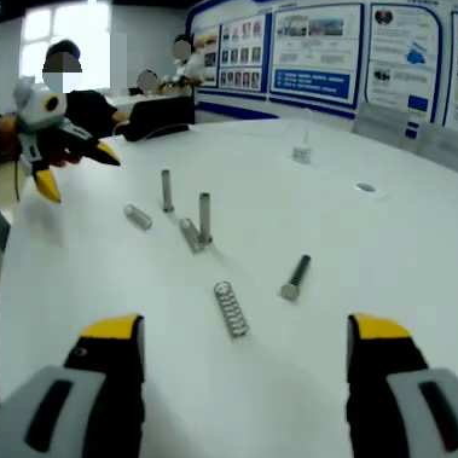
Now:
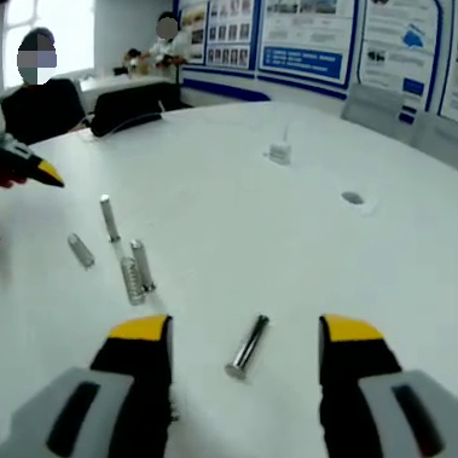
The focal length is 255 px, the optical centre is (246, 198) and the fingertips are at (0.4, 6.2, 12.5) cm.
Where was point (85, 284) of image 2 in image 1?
[142, 242]
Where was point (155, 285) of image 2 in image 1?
[211, 239]
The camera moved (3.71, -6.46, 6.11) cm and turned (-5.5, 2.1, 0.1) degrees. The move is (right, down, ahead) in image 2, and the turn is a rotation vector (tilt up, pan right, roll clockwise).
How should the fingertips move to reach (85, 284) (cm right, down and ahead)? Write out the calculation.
Same point in image 1: (142, 242)
Lens distortion: too large to triangulate
Estimated depth ≈ 21.1 cm
Right of the camera ≈ -16.5 cm
Down from the camera ≈ 8.8 cm
From the fingertips = (right, down, depth) - fingertips = (-16.5, 8.8, 21.1) - (0.4, 6.2, 12.5) = (-16.9, 2.6, 8.6) cm
Would closing now pinch that exact spot? no
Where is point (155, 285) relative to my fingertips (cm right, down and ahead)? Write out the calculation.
Same point in image 1: (211, 239)
Lens distortion: too large to triangulate
Estimated depth ≈ 22.5 cm
Right of the camera ≈ -8.9 cm
Down from the camera ≈ 8.5 cm
From the fingertips = (right, down, depth) - fingertips = (-8.9, 8.5, 22.5) - (0.4, 6.2, 12.5) = (-9.3, 2.3, 10.0) cm
Would closing now pinch that exact spot? no
